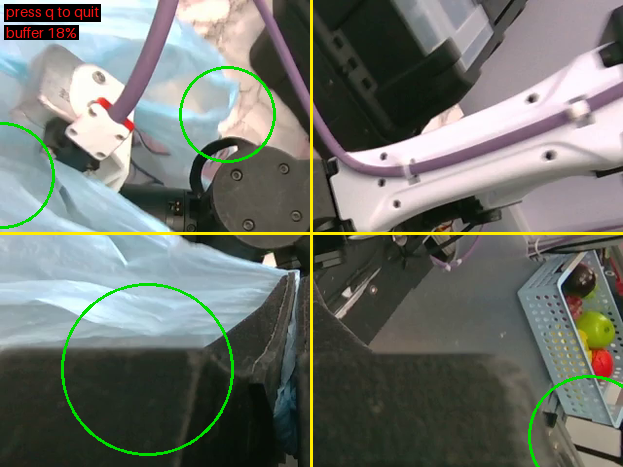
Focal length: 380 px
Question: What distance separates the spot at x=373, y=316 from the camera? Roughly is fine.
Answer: 50 centimeters

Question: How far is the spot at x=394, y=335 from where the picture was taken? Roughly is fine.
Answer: 51 centimeters

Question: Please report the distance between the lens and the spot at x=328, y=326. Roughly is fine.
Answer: 9 centimeters

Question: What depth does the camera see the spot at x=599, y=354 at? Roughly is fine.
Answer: 77 centimeters

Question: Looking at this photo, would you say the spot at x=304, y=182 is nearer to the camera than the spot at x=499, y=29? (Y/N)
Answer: Y

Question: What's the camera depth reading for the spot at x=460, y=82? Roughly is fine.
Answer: 34 centimeters

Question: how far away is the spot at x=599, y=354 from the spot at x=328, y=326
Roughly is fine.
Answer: 91 centimeters

